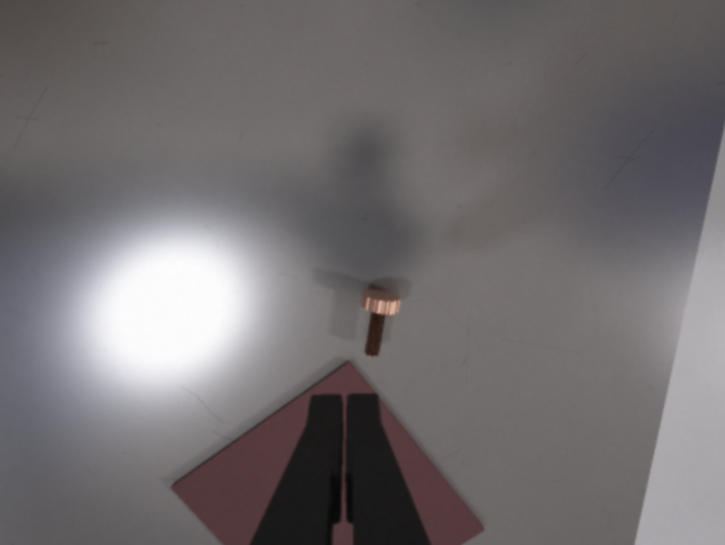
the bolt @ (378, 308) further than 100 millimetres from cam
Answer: Yes
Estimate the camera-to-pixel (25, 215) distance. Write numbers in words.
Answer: One hundred seventy-five millimetres
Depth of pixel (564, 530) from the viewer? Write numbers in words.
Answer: Two hundred seven millimetres
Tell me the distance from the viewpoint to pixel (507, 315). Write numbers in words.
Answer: One hundred eighty-three millimetres
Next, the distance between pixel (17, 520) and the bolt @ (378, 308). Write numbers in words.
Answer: One hundred eighty-eight millimetres
